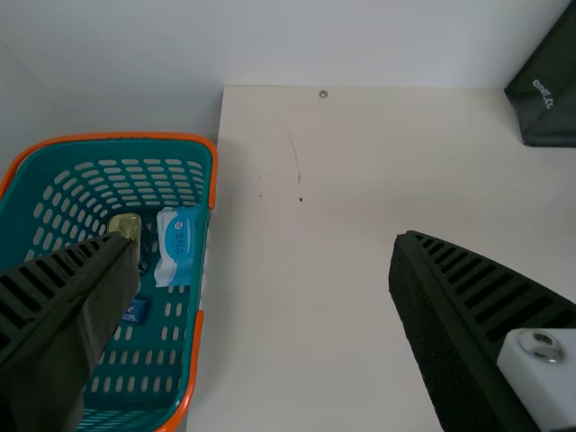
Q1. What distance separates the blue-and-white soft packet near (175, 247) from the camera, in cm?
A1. 56.1 centimeters

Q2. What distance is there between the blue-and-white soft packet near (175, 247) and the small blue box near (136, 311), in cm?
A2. 11.8 centimeters

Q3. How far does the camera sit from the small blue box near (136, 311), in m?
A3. 0.552 meters

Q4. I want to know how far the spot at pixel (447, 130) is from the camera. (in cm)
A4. 56.7 centimeters

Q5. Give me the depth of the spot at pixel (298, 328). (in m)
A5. 0.424 meters

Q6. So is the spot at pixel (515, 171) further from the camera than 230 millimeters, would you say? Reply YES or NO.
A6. YES

